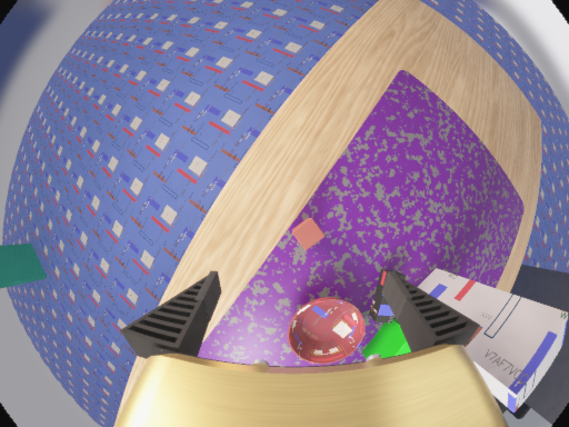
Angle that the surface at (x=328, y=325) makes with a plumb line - 90 deg
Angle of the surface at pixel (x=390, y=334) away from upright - 0 deg
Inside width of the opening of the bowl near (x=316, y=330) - 0.083 metres
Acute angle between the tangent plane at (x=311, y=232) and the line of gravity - 90 deg
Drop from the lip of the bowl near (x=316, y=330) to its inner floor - 0.025 metres
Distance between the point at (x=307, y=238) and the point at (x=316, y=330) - 0.130 metres
